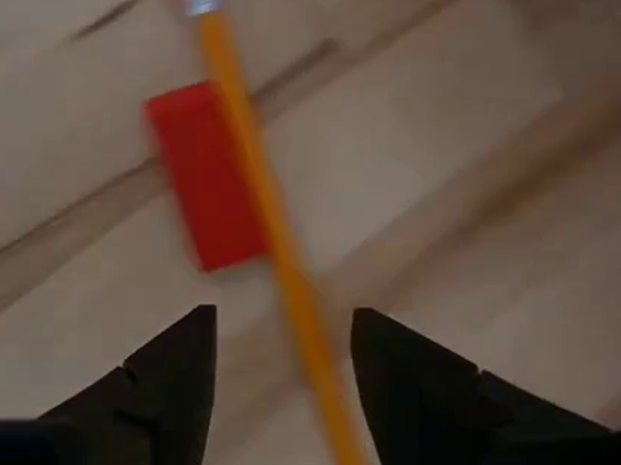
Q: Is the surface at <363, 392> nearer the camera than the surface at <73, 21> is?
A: Yes
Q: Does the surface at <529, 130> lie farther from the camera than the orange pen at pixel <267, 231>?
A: Yes
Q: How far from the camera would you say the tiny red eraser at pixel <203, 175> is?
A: 130 millimeters
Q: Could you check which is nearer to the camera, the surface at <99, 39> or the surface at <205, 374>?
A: The surface at <205, 374>
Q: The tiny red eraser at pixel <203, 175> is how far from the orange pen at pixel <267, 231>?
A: 23 millimeters
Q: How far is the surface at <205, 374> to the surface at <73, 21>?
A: 101 millimeters
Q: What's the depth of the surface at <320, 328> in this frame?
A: 143 millimeters
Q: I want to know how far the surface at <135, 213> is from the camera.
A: 128 millimeters
